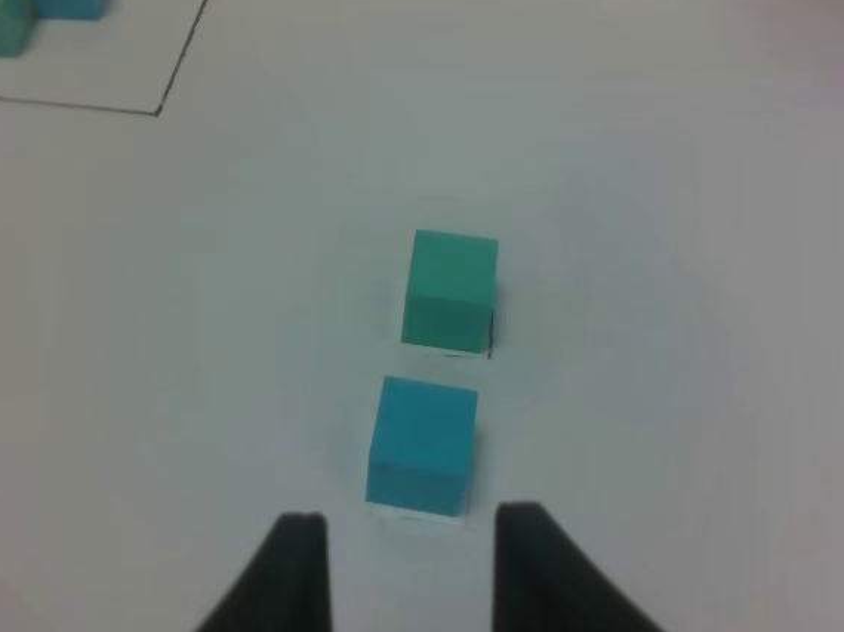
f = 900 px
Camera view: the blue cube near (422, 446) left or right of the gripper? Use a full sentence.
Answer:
In this image, the blue cube near (422, 446) sits on the gripper's right.
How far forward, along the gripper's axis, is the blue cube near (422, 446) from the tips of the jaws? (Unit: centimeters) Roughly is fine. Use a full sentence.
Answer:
Ignoring sideways offset, the blue cube near (422, 446) is ahead of the fingertips along the gripper's pointing direction by 22 centimeters.
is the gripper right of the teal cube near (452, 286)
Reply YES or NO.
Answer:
NO
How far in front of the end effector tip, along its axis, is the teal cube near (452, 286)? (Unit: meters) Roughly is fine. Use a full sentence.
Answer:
To be level with the teal cube near (452, 286), the gripper must still advance 0.29 meters.
